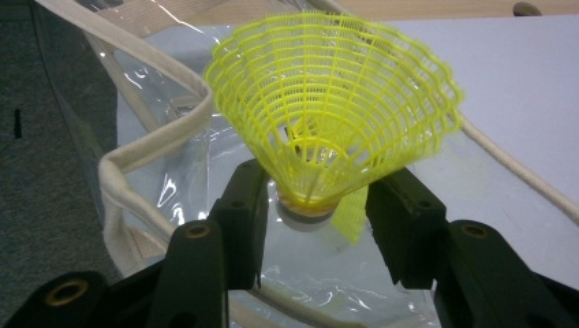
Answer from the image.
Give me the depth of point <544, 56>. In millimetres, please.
~382 millimetres.
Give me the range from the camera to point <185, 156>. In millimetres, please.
~271 millimetres.
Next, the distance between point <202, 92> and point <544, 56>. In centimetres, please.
~46 centimetres.
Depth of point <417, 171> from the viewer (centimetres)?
~30 centimetres.
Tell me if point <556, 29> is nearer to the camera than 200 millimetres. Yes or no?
No.
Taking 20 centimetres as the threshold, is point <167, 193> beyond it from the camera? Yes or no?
Yes.
